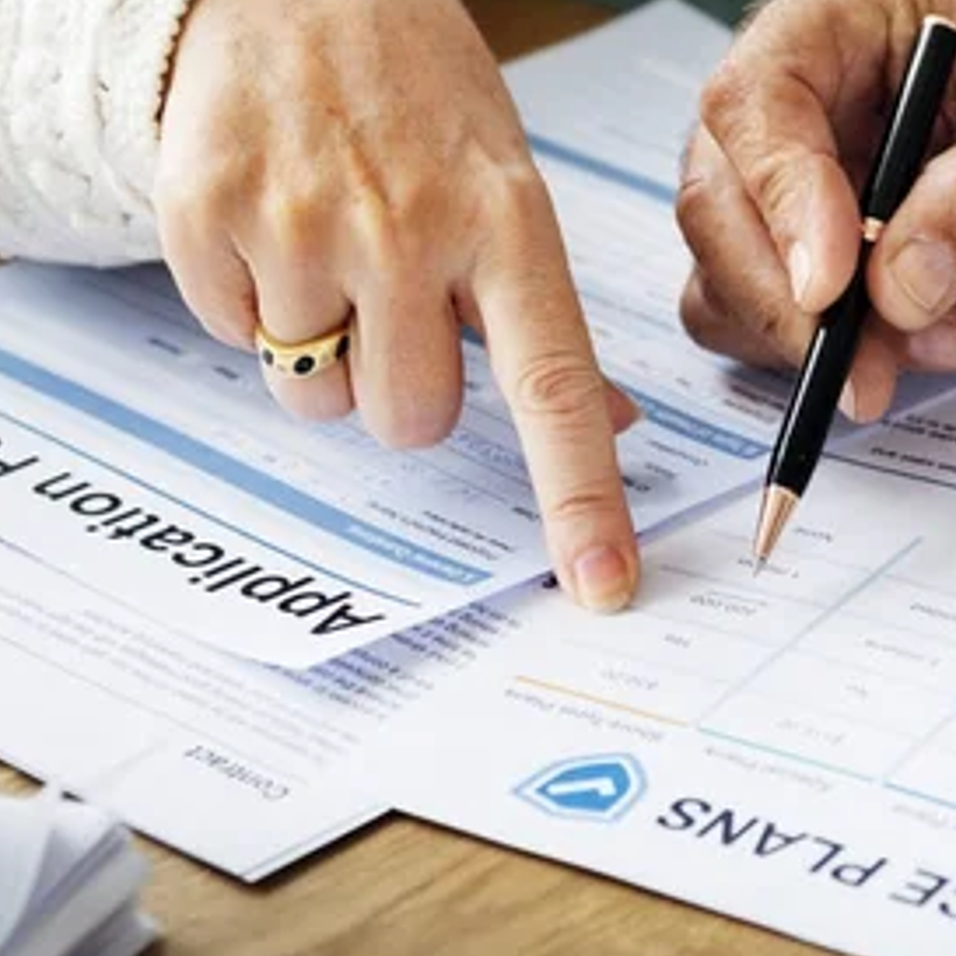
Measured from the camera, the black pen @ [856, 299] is 82.9 cm away.
